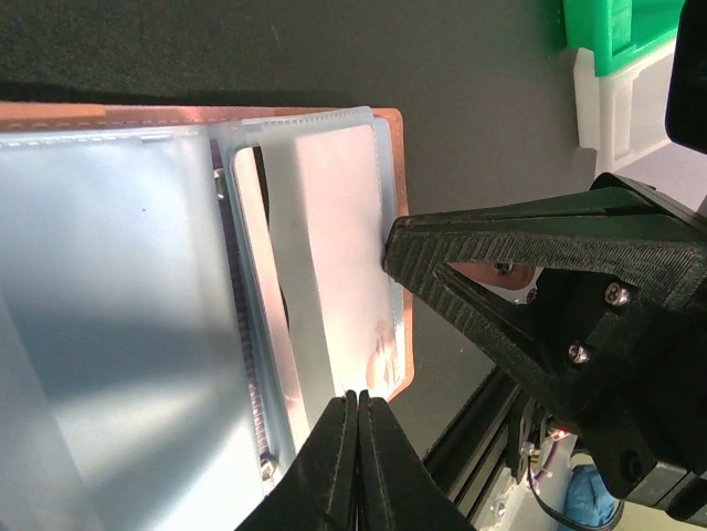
the point at (537, 68) depth:
28cm
Euclidean the point at (481, 86)–the point at (270, 413):
18cm
closest to lens, the point at (43, 360) or the point at (544, 314):
the point at (43, 360)
the point at (105, 226) depth:
7cm
